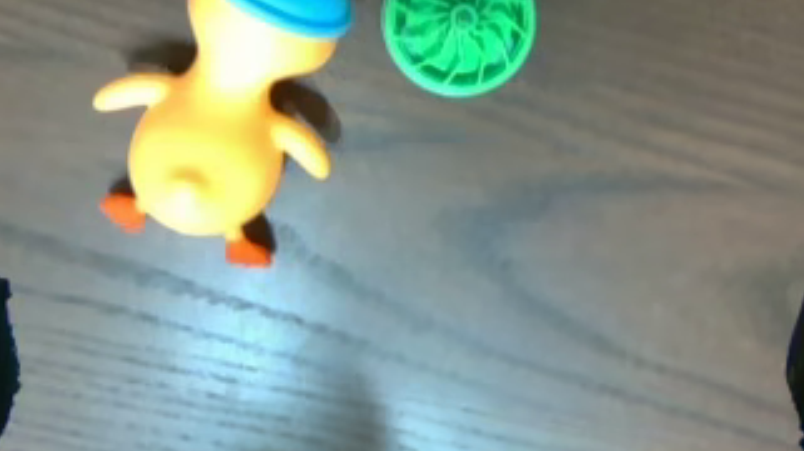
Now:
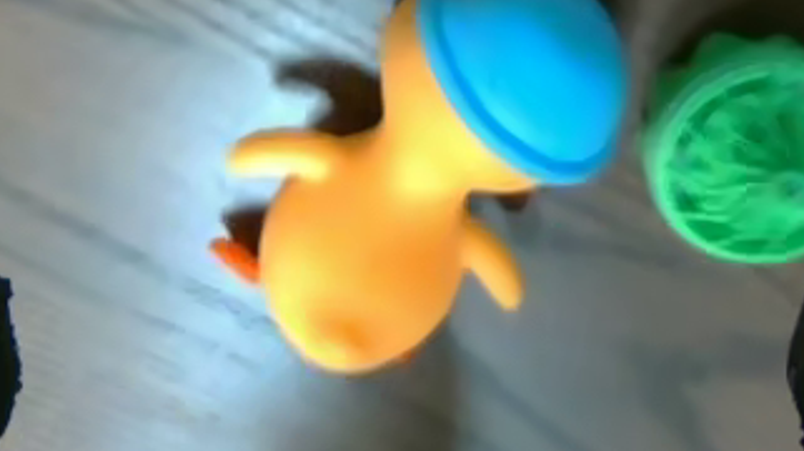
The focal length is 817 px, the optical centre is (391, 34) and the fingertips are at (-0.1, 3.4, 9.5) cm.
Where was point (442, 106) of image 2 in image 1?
[226, 8]
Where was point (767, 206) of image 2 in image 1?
[461, 36]
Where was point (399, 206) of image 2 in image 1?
[217, 97]
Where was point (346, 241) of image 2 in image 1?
[183, 128]
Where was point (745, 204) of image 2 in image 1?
[447, 39]
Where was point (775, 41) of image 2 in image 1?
out of view
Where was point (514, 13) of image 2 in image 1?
out of view
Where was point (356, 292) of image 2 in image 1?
[194, 153]
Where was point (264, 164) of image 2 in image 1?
[118, 94]
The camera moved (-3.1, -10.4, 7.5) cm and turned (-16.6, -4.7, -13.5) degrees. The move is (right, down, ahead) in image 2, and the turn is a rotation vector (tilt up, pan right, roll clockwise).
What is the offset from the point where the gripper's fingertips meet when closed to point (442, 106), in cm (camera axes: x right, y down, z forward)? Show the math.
In image 1: (226, 8)
Lens distortion: small
Without the rotation = (226, 8) rotated by (16.6, 4.7, 13.5) degrees = (327, -267)
Disparity in y = -267 - 106 = -373 px
Pixels from centre = -267 - 34 = -301 px
Depth = (focal length * move down - pixels from centre * move ahead) / disparity = (817 * (-10.4) - (-301) * 7.5) / (-373) = (-8496.8 - (-2257.5)) / (-373) = -6239.3 / (-373) = 16.7 cm
Right of the camera = (x - centre x) * depth / focal length = (442 - 391) * 16.7 / 817 = 1.0 cm
Down from the camera = (y - centre y) * depth / focal length = (106 - 34) * 16.7 / 817 = 1.5 cm
From the fingertips = (right, down, depth) - fingertips = (1.0, 1.5, 16.7) - (-0.1, 3.4, 9.5) = (1.1, -1.9, 7.2) cm
Is that point where the fingertips would close? no
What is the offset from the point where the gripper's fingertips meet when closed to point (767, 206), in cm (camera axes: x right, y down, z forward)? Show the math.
In image 1: (461, 36)
Lens distortion: small
Without the rotation = (461, 36) rotated by (16.6, 4.7, 13.5) degrees = (559, -181)
Disparity in y = -181 - 206 = -387 px
Pixels from centre = -181 - 34 = -215 px
Depth = (focal length * move down - pixels from centre * move ahead) / disparity = (817 * (-10.4) - (-215) * 7.5) / (-387) = (-8496.8 - (-1612.5)) / (-387) = -6884.3 / (-387) = 17.8 cm
Right of the camera = (x - centre x) * depth / focal length = (767 - 391) * 17.8 / 817 = 8.2 cm
Down from the camera = (y - centre y) * depth / focal length = (206 - 34) * 17.8 / 817 = 3.7 cm
From the fingertips = (right, down, depth) - fingertips = (8.2, 3.7, 17.8) - (-0.1, 3.4, 9.5) = (8.3, 0.3, 8.3) cm
Is that point where the fingertips would close? no
